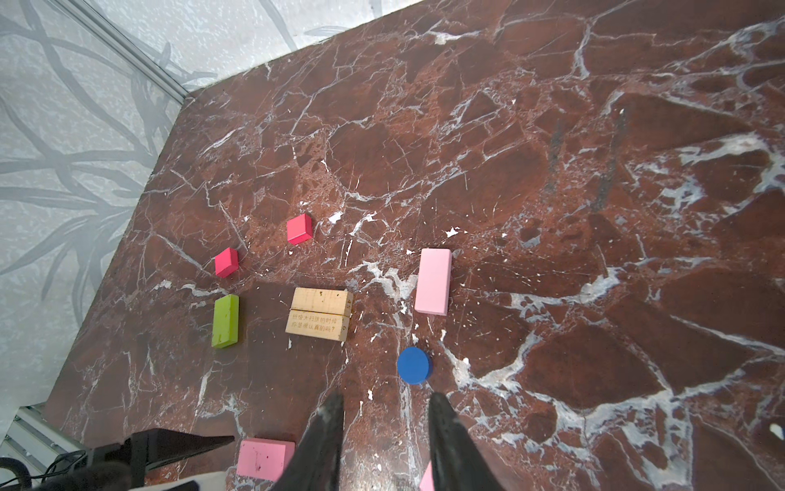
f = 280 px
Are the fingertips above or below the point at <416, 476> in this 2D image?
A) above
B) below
A
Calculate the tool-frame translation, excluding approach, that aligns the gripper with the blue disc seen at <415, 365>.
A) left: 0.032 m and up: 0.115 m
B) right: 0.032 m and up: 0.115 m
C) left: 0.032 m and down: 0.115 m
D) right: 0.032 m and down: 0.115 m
D
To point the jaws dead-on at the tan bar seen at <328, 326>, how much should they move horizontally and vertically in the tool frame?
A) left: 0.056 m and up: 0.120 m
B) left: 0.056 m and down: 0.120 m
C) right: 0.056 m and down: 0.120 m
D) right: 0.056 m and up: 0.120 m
B
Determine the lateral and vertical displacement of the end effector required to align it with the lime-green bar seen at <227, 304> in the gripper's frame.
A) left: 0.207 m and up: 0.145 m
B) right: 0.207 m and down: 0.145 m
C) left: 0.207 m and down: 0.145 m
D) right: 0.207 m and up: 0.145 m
C
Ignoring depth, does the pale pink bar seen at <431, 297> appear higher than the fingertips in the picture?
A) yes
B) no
A
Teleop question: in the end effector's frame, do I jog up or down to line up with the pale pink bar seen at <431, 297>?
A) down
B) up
A
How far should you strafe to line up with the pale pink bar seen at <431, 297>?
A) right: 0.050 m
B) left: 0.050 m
A
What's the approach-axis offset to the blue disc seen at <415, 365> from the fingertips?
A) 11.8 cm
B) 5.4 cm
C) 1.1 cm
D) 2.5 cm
A
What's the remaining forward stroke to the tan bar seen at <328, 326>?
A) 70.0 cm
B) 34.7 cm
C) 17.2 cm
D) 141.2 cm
C
